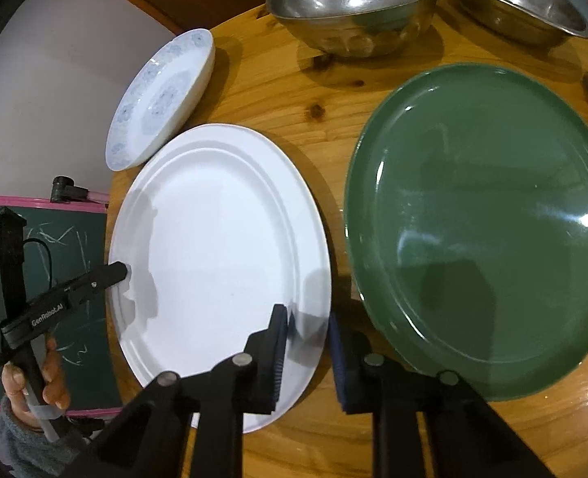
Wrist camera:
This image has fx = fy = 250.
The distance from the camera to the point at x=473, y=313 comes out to 92mm.
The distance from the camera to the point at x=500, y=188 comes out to 91mm.
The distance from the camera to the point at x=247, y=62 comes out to 183mm.
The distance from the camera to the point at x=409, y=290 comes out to 104mm.
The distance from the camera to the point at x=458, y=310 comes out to 95mm.
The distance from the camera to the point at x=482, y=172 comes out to 95mm.
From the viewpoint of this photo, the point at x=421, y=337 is 96mm away.
